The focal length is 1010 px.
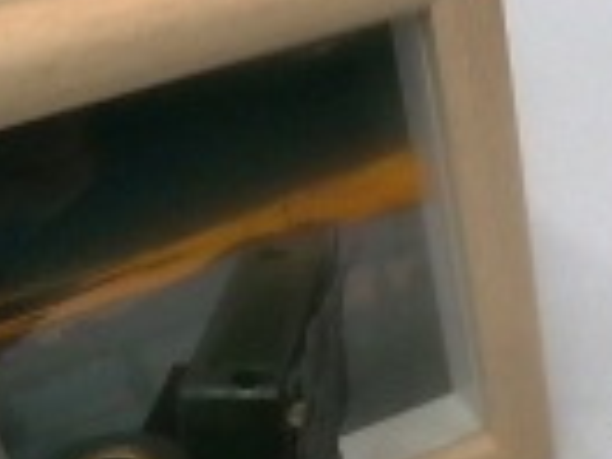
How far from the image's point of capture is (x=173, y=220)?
0.552 ft

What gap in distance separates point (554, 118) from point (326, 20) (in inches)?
6.78

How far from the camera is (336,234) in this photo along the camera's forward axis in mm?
180

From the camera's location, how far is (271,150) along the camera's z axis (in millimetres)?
169

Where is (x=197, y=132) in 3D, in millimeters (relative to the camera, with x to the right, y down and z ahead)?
(-17, -15, 163)

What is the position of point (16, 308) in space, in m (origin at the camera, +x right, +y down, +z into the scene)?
(-0.045, 0.013, 0.165)

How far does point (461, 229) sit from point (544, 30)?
0.637 ft

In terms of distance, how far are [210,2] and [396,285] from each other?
0.064m

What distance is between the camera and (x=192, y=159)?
0.540 feet

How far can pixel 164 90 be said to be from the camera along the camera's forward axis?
0.157 m

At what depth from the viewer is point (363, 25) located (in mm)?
163

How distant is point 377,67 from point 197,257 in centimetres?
4.4

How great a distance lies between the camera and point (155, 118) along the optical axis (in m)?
0.160

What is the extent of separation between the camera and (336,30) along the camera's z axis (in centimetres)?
16.1

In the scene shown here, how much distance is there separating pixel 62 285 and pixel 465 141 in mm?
71

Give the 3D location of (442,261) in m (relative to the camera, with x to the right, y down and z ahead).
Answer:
(0.026, 0.006, 0.187)

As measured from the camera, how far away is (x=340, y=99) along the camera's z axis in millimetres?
169
